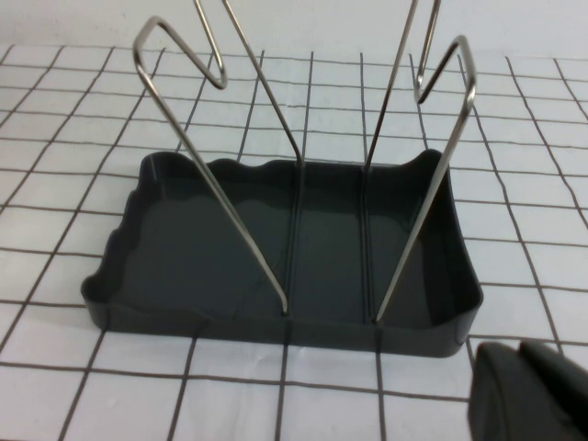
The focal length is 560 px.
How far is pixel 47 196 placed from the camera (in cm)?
39.5

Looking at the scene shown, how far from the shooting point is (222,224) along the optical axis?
379 millimetres

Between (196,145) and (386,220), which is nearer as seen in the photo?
(386,220)

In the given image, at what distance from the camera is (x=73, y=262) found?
1.142 feet

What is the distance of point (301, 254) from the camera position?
363 millimetres

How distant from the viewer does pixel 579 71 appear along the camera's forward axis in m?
0.579

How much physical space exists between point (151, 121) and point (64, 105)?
82mm

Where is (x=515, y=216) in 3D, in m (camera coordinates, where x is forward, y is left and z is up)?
(0.409, -0.163, 0.012)

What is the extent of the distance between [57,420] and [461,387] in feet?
0.680

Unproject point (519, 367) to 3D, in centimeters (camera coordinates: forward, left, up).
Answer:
(10.2, -4.1, -2.5)

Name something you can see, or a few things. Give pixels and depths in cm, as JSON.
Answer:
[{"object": "rack", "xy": [276, 322], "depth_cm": 29.4}]

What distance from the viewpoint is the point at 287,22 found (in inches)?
21.90

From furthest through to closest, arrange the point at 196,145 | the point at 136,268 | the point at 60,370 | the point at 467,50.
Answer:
the point at 467,50
the point at 196,145
the point at 136,268
the point at 60,370

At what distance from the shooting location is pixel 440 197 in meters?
0.376

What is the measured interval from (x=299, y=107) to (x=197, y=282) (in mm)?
225

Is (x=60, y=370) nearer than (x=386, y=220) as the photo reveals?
Yes

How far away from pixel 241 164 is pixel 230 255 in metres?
0.084

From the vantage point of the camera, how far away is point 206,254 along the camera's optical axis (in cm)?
35.9
